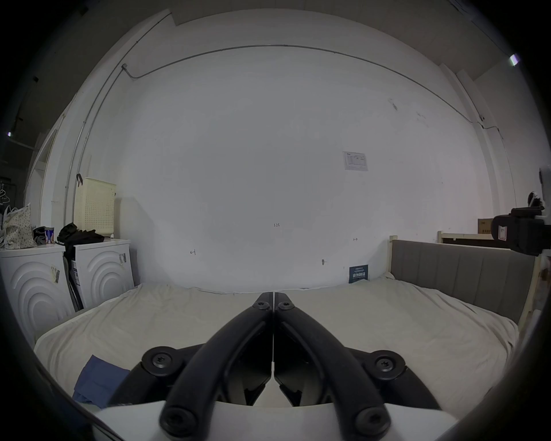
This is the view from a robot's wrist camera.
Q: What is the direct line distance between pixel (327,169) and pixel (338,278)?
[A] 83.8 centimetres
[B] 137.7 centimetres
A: [A]
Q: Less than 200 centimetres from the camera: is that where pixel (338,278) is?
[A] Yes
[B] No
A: [A]
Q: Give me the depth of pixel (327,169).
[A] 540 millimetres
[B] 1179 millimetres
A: [B]
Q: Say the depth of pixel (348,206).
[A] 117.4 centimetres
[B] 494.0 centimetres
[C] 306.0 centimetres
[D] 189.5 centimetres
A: [A]
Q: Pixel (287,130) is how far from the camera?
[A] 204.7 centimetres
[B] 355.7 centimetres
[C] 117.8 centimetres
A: [C]
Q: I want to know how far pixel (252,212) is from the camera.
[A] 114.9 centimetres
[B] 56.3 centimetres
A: [A]
